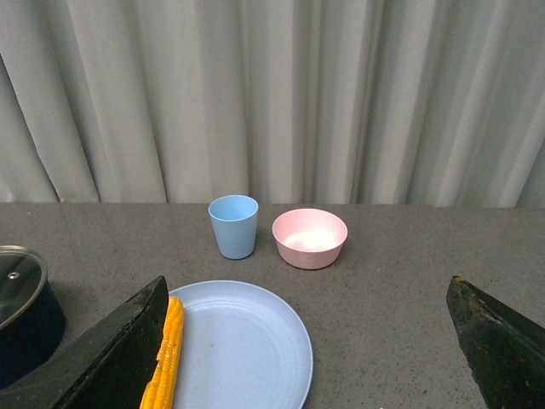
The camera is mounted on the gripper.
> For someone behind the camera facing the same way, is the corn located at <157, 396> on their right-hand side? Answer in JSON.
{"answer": "no"}
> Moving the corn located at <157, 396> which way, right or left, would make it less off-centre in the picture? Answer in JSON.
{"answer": "right"}
